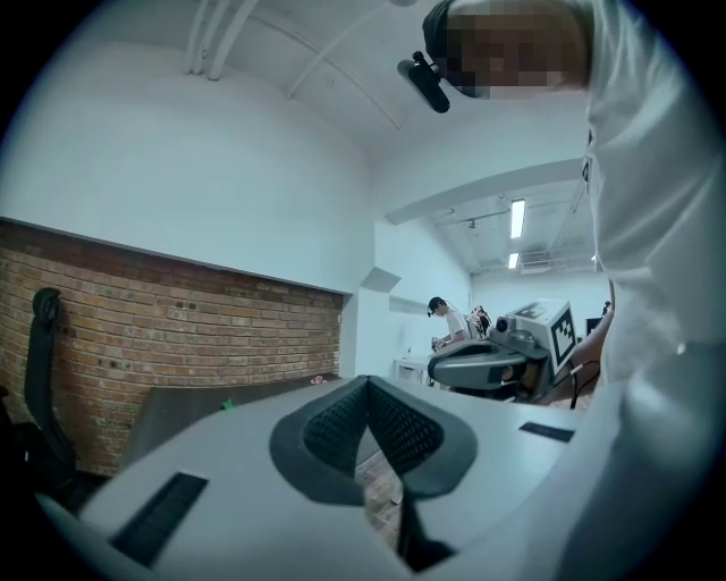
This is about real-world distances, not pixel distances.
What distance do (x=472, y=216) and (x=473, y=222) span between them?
0.187 metres

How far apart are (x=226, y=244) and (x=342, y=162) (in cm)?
126.9

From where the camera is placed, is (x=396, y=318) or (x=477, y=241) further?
(x=477, y=241)

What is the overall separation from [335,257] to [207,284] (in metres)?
0.848

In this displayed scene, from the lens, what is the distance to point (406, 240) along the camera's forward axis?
2.130 m

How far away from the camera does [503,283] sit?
4.596m

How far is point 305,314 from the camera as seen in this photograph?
1.183m

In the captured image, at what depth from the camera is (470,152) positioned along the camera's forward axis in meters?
0.959

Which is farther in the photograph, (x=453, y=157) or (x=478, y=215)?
(x=478, y=215)

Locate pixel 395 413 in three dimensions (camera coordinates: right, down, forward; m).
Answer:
(0.016, 0.064, 0.077)

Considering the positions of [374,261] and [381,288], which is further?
[381,288]

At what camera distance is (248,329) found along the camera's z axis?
0.890 m

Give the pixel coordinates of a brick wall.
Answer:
[170, 318]

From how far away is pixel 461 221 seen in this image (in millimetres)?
2776

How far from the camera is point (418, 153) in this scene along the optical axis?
1.267m

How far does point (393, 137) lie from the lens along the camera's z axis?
1.502 m

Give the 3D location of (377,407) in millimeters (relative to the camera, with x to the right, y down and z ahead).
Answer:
(8, 72, 94)

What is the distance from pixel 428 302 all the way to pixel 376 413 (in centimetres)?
250.3
